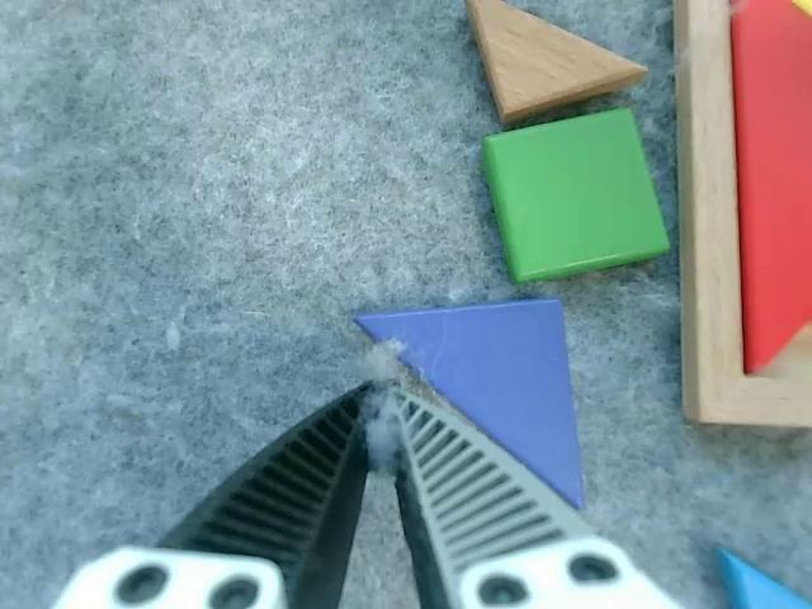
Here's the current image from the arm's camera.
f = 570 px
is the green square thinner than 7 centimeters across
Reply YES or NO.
YES.
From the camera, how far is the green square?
Maybe 13.0 centimeters.
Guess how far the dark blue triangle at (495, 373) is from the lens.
Depth: 12.7 centimeters.
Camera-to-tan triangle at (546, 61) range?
13.4 centimeters.
